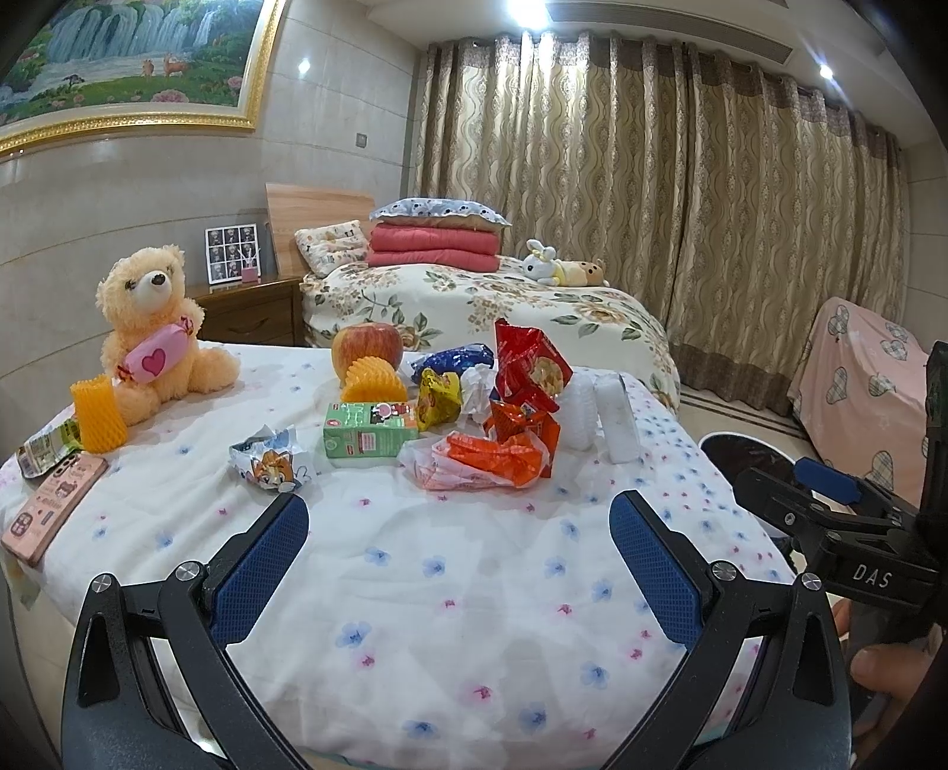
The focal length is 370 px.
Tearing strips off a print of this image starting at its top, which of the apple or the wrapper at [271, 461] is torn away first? the apple
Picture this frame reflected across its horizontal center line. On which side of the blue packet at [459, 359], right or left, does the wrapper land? left
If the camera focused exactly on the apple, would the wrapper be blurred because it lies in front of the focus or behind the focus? in front of the focus
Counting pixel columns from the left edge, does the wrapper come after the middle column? no
